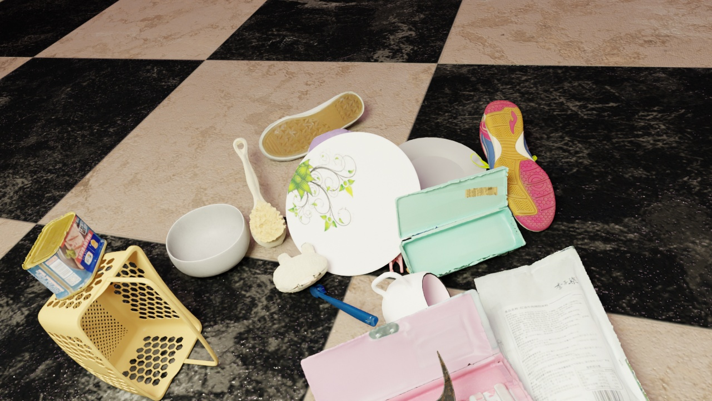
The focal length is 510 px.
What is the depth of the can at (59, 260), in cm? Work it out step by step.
Opposite edges: (90, 227), (41, 283)
Actual size: about 9.1 cm
Size in pixels = sqrt((90 - 41)^2 + (283 - 227)^2) = 74 px
Distance from the camera = focal length * actual size / size in pixels = 510 * 9.1 / 74 = 62.7 cm
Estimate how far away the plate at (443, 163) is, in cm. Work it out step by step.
Opposite edges: (419, 182), (487, 163)
Actual size: about 12.6 cm
Size in pixels = sqrt((487 - 419)^2 + (182 - 163)^2) = 71 px
Distance from the camera = focal length * actual size / size in pixels = 510 * 12.6 / 71 = 90.5 cm
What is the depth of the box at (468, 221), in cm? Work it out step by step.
Opposite edges: (400, 247), (512, 214)
Actual size: about 17.1 cm
Size in pixels = sqrt((512 - 400)^2 + (247 - 214)^2) = 117 px
Distance from the camera = focal length * actual size / size in pixels = 510 * 17.1 / 117 = 74.5 cm
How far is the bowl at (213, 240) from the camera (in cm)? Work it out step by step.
Opposite edges: (165, 240), (250, 240)
Actual size: about 13.9 cm
Size in pixels = 250 - 165 = 85 px
Distance from the camera = focal length * actual size / size in pixels = 510 * 13.9 / 85 = 83.4 cm
